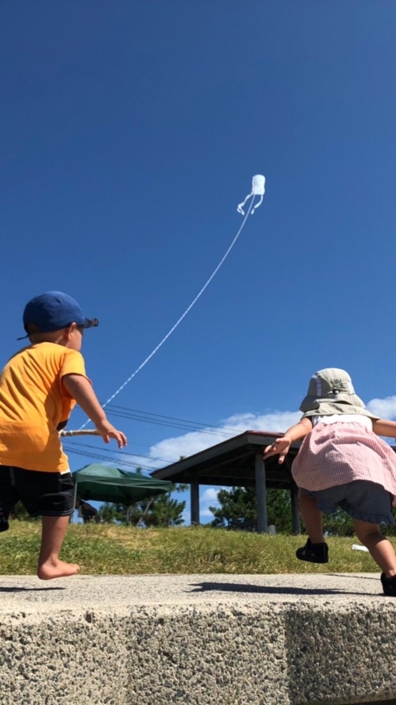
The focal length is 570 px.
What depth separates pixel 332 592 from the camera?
2.36 m

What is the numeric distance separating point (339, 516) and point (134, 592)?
26.8 meters

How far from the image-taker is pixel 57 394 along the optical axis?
104 inches

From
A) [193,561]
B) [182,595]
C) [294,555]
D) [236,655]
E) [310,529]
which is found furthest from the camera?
[294,555]

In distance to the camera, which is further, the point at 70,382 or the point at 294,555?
the point at 294,555

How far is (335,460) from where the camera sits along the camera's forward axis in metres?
2.64

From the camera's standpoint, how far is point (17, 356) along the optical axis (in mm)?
2684

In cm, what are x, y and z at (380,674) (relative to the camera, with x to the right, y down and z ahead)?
(51, 89, 159)

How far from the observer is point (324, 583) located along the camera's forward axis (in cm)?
297

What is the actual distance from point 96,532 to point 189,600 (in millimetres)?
6829

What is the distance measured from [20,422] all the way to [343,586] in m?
1.71

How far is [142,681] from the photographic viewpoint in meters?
1.34

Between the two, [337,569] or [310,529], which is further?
[337,569]

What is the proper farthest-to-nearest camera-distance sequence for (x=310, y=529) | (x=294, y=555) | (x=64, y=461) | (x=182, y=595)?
(x=294, y=555) > (x=310, y=529) > (x=64, y=461) > (x=182, y=595)

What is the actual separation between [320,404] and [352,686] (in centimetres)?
176

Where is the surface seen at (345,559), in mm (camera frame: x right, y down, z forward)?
(1546, 2171, 6004)

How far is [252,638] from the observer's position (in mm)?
1475

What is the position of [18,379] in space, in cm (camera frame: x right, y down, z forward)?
(-80, 12, 255)

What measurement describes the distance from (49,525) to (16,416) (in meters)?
0.50

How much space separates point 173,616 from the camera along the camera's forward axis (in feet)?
4.58

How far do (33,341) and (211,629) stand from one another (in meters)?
1.89

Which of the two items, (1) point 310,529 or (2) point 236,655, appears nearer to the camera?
(2) point 236,655

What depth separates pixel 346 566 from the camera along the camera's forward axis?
5.20m
